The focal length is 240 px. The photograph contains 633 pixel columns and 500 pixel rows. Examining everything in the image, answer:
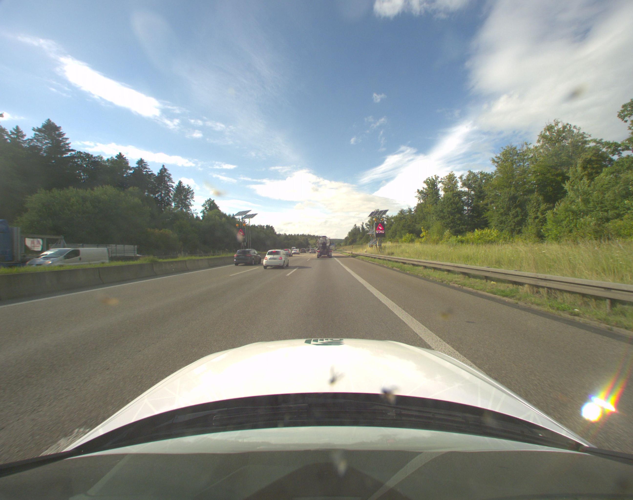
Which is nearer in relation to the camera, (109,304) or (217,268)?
(109,304)

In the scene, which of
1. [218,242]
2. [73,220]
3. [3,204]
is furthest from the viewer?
[218,242]

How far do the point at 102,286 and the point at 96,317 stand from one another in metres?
6.87

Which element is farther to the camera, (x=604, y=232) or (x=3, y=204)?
(x=3, y=204)

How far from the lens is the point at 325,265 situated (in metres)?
21.7

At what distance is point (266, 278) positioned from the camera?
12.7 metres

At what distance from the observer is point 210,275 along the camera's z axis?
14550mm

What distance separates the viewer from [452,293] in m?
7.68

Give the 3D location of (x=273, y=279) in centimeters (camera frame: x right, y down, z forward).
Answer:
(-237, 154, 1192)

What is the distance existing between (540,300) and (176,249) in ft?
204

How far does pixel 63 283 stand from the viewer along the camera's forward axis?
9.60 meters

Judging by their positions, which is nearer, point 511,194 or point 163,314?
point 163,314

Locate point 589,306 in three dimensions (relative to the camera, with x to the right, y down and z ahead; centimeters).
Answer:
(578, 122, 510)

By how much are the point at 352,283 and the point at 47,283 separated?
1185 cm

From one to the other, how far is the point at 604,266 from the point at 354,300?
8.75 metres

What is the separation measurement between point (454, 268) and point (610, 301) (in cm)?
552

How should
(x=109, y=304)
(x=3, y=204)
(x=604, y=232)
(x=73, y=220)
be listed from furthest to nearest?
(x=3, y=204) → (x=73, y=220) → (x=604, y=232) → (x=109, y=304)

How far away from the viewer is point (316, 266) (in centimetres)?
1992

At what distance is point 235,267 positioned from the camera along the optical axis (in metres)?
20.9

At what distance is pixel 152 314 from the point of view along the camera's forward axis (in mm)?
5702

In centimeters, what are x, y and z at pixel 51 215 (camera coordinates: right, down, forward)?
(-3376, -409, 2970)

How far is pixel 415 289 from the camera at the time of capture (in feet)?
27.8

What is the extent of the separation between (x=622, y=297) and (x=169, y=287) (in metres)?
13.2
